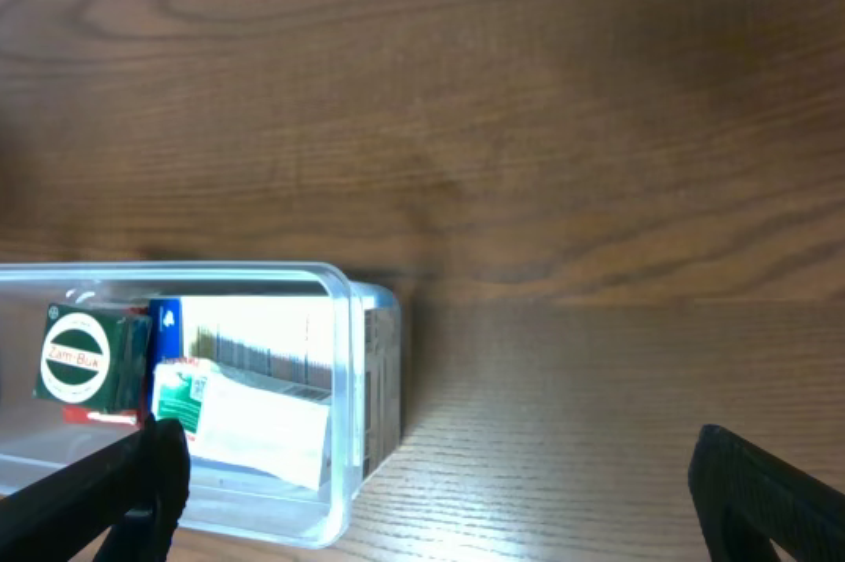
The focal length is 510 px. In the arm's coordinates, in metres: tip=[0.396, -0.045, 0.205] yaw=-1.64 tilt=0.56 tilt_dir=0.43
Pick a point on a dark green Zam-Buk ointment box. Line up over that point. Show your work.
Dark green Zam-Buk ointment box: at (91, 368)
Where the gripper would land: (545, 358)
Offset right in the image ≈ -0.273 m
Offset up in the image ≈ -0.011 m
Image right, in the arm's axes = (cos(yaw), sin(yaw)) = (cos(-1.64), sin(-1.64)) = (-0.069, -0.998)
Image up, in the arm's axes = (-sin(yaw), cos(yaw)) = (0.998, -0.069)
Move = offset right × image right + offset up × image up = -0.273 × (-0.069, -0.998) + (-0.011) × (0.998, -0.069) = (0.008, 0.273) m
Target = tip + move = (0.396, -0.045) + (0.008, 0.273) = (0.404, 0.228) m
Distance to move = √(0.008² + 0.273²) = 0.273 m
Lined up already (within 0.02 m)? 0.273 ≥ 0.02, so no
